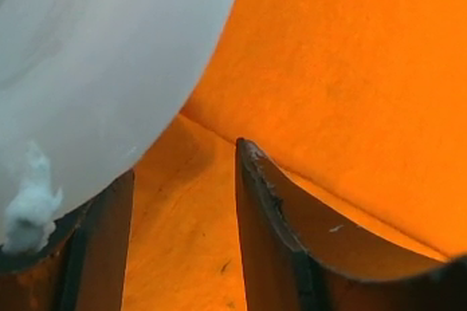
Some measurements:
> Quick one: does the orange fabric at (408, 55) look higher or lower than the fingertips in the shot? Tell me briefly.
In the shot, the orange fabric at (408, 55) appears higher than the fingertips.
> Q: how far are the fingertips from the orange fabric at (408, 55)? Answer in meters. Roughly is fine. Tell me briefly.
Something like 0.11 m.
